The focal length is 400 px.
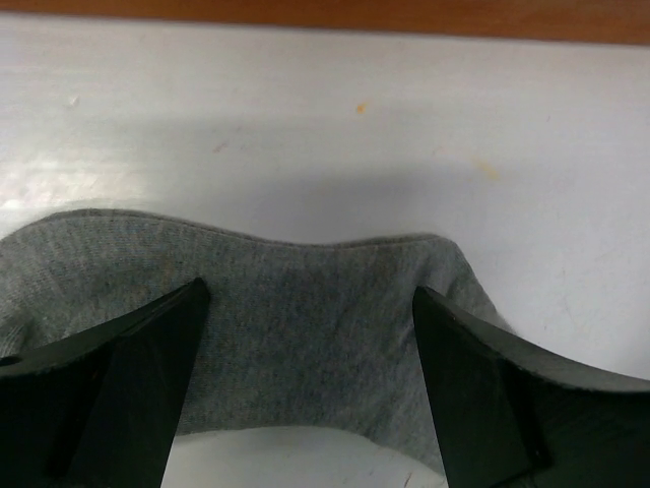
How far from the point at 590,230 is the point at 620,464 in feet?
0.660

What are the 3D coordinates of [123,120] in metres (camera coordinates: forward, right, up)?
(0.140, -0.071, 0.045)

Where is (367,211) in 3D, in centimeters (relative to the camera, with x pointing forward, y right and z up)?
(17.2, 1.9, 1.5)

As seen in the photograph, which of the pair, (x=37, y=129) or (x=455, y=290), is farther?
(x=455, y=290)

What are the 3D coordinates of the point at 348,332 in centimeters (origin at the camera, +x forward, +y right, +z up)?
(17.0, 1.1, -3.7)

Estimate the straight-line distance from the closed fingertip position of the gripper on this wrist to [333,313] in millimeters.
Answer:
23

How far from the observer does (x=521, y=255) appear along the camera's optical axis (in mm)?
202

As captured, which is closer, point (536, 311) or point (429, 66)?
point (429, 66)

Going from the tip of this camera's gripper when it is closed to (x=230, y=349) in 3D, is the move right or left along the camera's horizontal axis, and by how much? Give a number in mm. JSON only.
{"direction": "left", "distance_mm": 31}

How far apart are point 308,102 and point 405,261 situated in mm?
78

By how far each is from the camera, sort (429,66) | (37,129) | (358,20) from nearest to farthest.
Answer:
(37,129) < (358,20) < (429,66)

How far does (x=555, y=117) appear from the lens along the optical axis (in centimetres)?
20.0

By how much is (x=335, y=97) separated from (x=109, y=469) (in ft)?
0.473

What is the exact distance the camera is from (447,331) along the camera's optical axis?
107mm

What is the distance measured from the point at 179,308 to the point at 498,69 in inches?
6.91

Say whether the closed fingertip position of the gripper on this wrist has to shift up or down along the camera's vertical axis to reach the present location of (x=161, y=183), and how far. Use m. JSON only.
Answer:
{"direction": "up", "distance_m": 0.041}

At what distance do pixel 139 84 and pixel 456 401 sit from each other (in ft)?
0.473

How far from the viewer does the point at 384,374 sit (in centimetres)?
17.5

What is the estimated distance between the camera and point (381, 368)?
174 mm

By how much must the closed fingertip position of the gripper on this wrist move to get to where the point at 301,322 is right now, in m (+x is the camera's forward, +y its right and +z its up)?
(0.015, -0.003, -0.014)

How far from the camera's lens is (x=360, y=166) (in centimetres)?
16.9

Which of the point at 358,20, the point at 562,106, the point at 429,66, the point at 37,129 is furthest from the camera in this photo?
the point at 562,106

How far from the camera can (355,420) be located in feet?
0.582

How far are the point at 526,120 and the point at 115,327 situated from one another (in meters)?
0.198

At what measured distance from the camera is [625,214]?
0.729 feet

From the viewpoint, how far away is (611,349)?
229 mm

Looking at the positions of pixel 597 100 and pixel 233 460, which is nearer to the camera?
pixel 233 460
